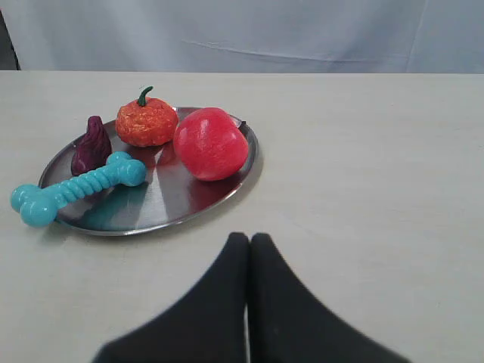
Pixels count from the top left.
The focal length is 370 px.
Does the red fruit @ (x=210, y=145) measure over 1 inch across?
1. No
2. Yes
2
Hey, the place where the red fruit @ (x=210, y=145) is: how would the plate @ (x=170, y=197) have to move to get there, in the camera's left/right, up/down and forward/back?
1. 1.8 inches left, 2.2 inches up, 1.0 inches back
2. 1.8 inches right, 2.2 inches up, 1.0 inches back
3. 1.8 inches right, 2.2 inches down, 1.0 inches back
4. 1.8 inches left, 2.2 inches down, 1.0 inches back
2
